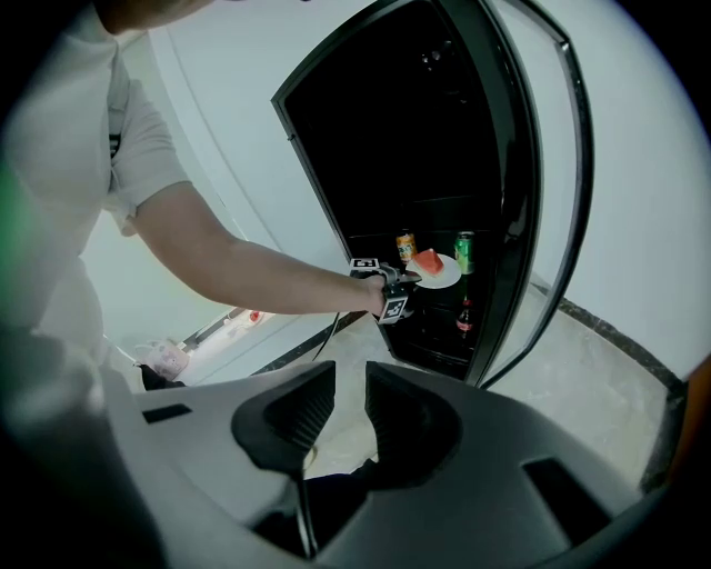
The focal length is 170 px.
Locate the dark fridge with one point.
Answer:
(444, 135)

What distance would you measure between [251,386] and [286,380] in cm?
1.6

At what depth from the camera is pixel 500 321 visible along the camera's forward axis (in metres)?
0.250

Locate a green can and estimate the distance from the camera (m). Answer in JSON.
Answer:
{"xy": [466, 252], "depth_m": 0.402}

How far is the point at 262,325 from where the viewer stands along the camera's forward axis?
2.648 ft

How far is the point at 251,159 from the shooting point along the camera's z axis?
0.535m

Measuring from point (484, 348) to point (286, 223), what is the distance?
83.6 cm

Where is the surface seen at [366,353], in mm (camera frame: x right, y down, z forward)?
(54, 390, 877)

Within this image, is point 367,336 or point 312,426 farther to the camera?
point 367,336

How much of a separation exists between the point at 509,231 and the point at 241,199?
856 mm

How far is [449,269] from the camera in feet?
1.423

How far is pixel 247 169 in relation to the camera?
0.546 metres

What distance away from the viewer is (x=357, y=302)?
29.2cm

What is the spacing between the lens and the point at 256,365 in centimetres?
87.2

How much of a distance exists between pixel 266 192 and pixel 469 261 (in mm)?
797

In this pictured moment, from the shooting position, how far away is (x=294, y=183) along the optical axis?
646mm

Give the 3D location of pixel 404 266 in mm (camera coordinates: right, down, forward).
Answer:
(175, -60, 589)

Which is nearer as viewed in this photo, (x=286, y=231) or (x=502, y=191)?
(x=502, y=191)
